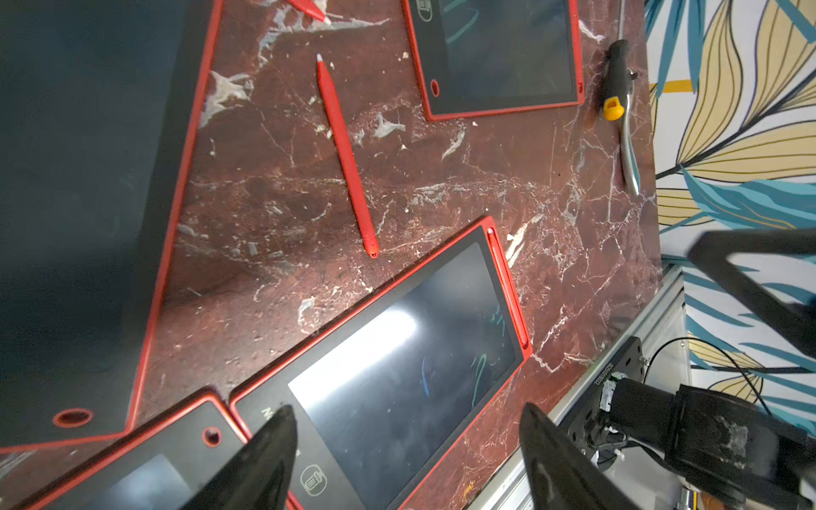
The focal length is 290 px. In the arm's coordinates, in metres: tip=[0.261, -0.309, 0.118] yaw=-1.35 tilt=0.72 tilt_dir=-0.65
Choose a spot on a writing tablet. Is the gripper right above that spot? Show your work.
Writing tablet: pixel (497, 54)
Going straight down, the gripper lands at: (320, 338)
Error right in the image ≈ 0.152 m
Error up in the image ≈ 0.205 m
Image right, in the arm's axes = (cos(yaw), sin(yaw)) = (cos(-1.35), sin(-1.35)) = (0.219, -0.976)
Image up, in the arm's axes = (-sin(yaw), cos(yaw)) = (0.976, 0.219)
Move = error right · image right + error up · image up = 0.152 · (0.219, -0.976) + 0.205 · (0.976, 0.219) = (0.233, -0.103) m
New position = tip + move = (0.261, -0.309) + (0.233, -0.103) = (0.494, -0.412) m
Distance to move = √(0.233² + (-0.103)²) = 0.255 m
Lined up (within 0.02 m)? 0.255 ≥ 0.02, so no
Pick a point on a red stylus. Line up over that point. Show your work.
Red stylus: pixel (324, 78)
Going straight down, the gripper lands at: (320, 338)
Error right in the image ≈ 0.004 m
Error up in the image ≈ 0.147 m
Image right, in the arm's axes = (cos(yaw), sin(yaw)) = (cos(-1.35), sin(-1.35)) = (0.219, -0.976)
Image up, in the arm's axes = (-sin(yaw), cos(yaw)) = (0.976, 0.219)
Move = error right · image right + error up · image up = 0.004 · (0.219, -0.976) + 0.147 · (0.976, 0.219) = (0.144, 0.028) m
New position = tip + move = (0.261, -0.309) + (0.144, 0.028) = (0.405, -0.281) m
Distance to move = √(0.144² + 0.028²) = 0.147 m
Lined up before moving (within 0.02 m)? 0.147 ≥ 0.02, so no
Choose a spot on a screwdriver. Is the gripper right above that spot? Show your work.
Screwdriver: pixel (619, 78)
Going straight down, the gripper lands at: (320, 338)
Error right in the image ≈ 0.339 m
Error up in the image ≈ 0.231 m
Image right, in the arm's axes = (cos(yaw), sin(yaw)) = (cos(-1.35), sin(-1.35)) = (0.219, -0.976)
Image up, in the arm's axes = (-sin(yaw), cos(yaw)) = (0.976, 0.219)
Move = error right · image right + error up · image up = 0.339 · (0.219, -0.976) + 0.231 · (0.976, 0.219) = (0.300, -0.280) m
New position = tip + move = (0.261, -0.309) + (0.300, -0.280) = (0.561, -0.589) m
Distance to move = √(0.300² + (-0.280)²) = 0.410 m
Lined up (within 0.02 m)? 0.410 ≥ 0.02, so no
